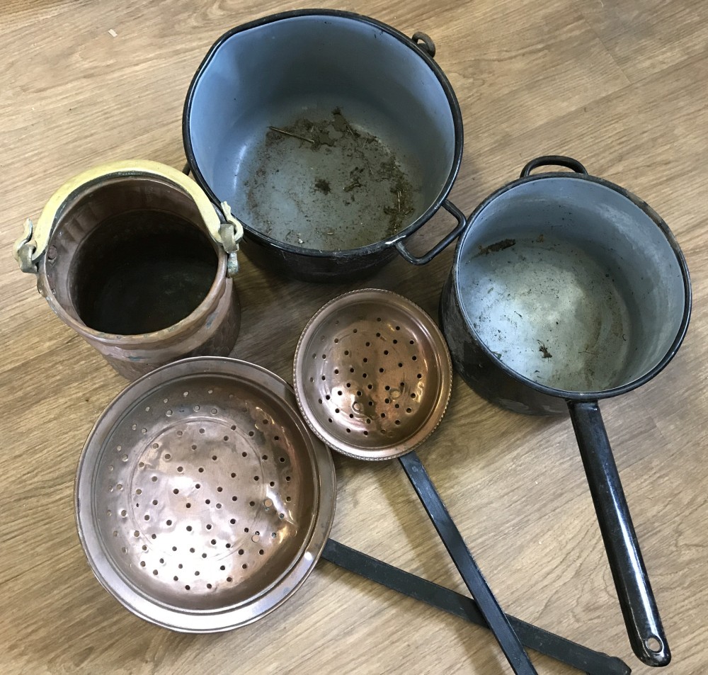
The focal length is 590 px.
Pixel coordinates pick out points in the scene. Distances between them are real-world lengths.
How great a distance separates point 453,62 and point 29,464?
0.88m

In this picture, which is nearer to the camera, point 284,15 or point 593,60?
point 284,15

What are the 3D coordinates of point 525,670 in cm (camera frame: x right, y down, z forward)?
(22, 42, 74)

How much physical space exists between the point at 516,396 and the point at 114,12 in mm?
846

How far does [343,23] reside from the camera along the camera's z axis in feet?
2.55

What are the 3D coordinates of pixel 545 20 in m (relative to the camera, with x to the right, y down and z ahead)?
(0.32, -0.53, 0.97)

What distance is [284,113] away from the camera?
0.92 m

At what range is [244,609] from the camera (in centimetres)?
70

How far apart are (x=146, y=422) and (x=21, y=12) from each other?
679 millimetres

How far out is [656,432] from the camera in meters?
0.86

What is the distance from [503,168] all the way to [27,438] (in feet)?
2.61

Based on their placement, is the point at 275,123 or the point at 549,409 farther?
the point at 275,123

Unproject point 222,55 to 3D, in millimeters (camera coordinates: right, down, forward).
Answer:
(-167, -359, 748)

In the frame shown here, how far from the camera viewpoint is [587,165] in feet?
3.05

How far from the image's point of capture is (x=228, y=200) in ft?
2.83

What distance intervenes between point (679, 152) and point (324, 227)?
1.93 feet

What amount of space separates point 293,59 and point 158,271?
1.18 feet

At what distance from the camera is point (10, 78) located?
0.90 metres

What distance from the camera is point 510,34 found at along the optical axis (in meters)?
0.96

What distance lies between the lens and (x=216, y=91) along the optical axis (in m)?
0.77

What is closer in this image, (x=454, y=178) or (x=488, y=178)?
(x=454, y=178)
